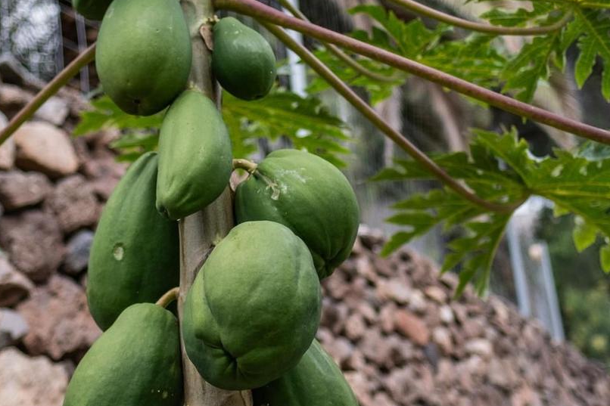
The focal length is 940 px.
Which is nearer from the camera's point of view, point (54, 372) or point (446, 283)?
point (54, 372)

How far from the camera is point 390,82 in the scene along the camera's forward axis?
1.83 metres

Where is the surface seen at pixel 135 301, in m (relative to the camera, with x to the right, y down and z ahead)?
(-0.20, 0.11, 1.09)

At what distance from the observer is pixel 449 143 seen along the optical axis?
31.5 feet

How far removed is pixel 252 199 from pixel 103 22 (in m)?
0.30

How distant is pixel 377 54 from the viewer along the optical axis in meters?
1.24

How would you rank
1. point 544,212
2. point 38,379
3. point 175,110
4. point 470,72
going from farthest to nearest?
point 544,212 > point 38,379 > point 470,72 > point 175,110

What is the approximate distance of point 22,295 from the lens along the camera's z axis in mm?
3345

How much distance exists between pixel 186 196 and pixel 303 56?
489 mm

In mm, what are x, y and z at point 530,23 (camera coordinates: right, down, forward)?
(405, -326, 1758)

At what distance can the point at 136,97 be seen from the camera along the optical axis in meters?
1.08

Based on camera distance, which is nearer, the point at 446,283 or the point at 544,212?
the point at 446,283

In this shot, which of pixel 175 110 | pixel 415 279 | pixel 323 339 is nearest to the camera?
pixel 175 110

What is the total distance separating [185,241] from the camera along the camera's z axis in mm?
1057

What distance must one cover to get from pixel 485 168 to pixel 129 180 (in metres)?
0.72

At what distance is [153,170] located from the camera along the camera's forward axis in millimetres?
1123

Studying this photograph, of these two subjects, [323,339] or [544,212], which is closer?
[323,339]

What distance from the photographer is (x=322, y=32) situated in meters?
1.31

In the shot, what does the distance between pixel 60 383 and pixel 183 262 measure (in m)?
2.45

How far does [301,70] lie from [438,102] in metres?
4.30

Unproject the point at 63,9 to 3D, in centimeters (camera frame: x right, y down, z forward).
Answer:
(-112, -90, 428)

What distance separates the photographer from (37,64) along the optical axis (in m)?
4.40

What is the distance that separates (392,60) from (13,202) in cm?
256
